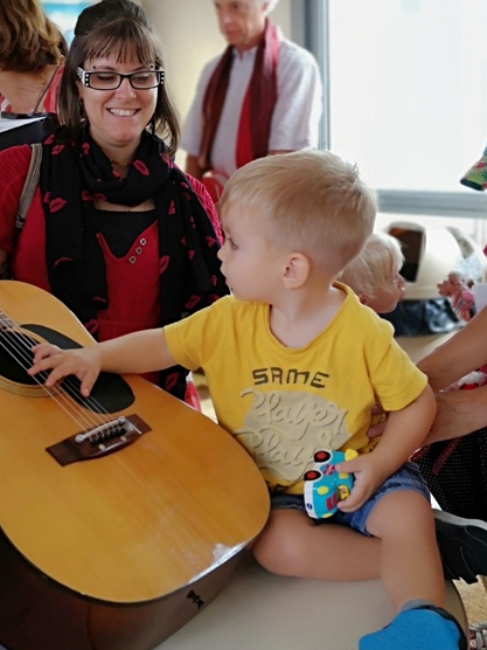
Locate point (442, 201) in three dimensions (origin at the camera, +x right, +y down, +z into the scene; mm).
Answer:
(835, -522, 3885)

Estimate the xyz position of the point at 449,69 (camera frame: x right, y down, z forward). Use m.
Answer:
(0.85, -1.06, 3.79)

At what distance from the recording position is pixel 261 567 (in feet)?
3.60

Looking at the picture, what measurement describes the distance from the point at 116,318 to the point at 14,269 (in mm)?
201

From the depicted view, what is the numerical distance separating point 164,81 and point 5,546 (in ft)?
3.10

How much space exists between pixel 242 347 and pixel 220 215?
18 cm

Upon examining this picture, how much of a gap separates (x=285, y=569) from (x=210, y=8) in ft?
12.8

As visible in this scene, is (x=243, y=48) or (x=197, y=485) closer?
(x=197, y=485)

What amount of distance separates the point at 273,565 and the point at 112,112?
781mm

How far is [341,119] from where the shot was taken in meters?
4.24

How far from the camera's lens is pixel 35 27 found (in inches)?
72.9

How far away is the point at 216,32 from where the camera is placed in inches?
178

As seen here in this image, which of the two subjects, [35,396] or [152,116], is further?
[152,116]

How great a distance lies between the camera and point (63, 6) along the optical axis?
4.58m

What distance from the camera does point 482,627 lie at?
2.17 m

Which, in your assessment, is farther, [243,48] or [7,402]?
[243,48]

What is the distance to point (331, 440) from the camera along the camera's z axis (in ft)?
3.75

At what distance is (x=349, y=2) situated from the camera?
4059 mm

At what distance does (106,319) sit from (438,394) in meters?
0.58

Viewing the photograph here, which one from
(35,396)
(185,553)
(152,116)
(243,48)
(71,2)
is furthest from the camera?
(71,2)

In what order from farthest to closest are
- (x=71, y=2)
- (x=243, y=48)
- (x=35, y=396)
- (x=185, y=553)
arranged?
1. (x=71, y=2)
2. (x=243, y=48)
3. (x=35, y=396)
4. (x=185, y=553)

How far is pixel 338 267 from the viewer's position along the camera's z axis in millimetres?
1167

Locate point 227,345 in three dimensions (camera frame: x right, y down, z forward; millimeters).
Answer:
(-22, 26, 1181)
